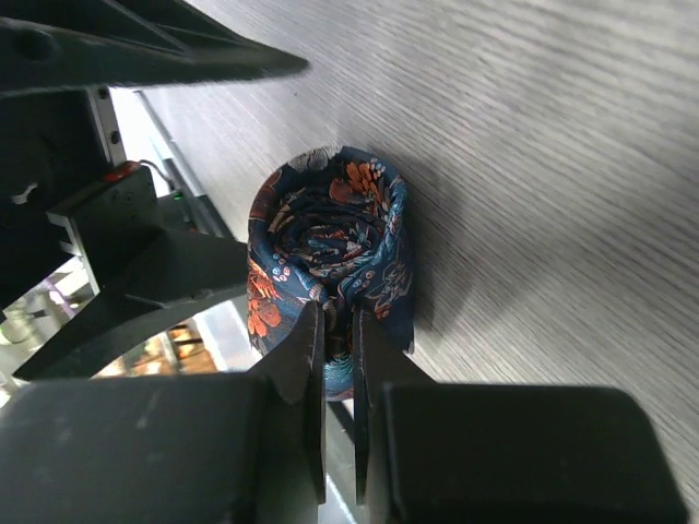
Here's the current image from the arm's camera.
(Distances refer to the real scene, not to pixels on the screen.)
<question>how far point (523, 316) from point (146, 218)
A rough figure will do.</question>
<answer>My estimate is 180 mm.</answer>
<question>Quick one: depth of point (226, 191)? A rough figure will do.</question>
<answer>408 mm, roughly.</answer>
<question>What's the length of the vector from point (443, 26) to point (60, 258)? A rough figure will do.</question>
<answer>Approximately 179 mm.</answer>
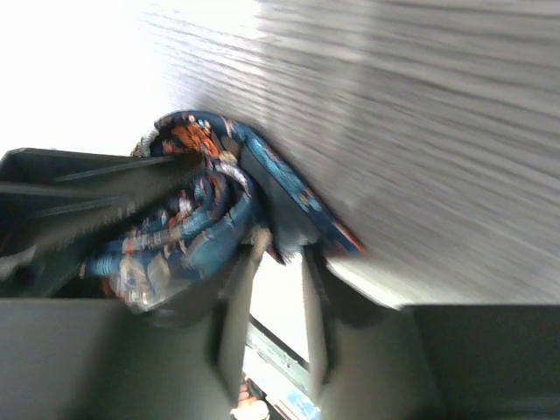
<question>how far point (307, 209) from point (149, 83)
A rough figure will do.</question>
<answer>My estimate is 94 mm.</answer>
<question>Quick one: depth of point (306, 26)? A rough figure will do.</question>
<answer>78 mm, roughly.</answer>
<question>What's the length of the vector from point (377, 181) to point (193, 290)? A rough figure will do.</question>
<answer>Approximately 58 mm.</answer>
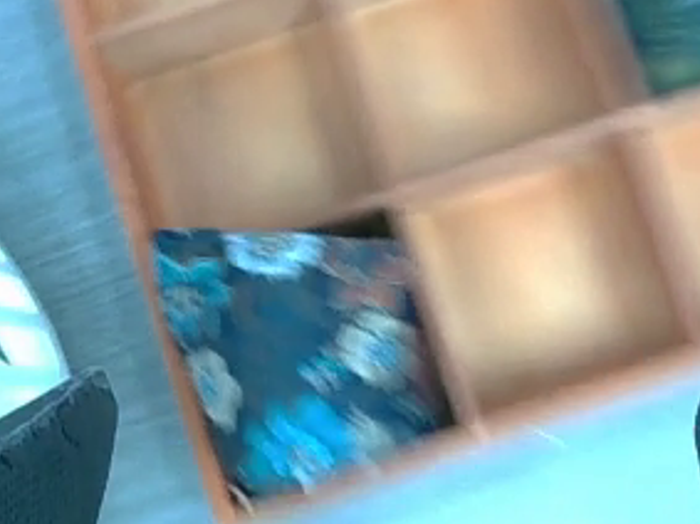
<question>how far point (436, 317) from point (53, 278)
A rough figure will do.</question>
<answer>My estimate is 157 mm.</answer>
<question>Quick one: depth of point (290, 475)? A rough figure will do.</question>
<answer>297 mm, roughly.</answer>
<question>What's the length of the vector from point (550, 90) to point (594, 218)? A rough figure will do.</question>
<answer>Approximately 53 mm.</answer>
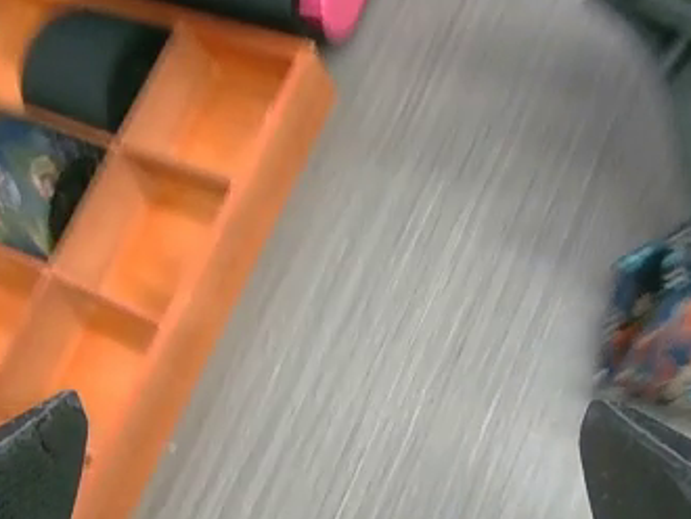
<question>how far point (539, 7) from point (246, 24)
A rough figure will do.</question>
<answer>My estimate is 174 mm.</answer>
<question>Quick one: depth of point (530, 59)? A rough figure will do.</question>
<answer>473 mm, roughly.</answer>
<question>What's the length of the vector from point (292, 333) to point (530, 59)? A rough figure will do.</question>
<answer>Approximately 206 mm.</answer>
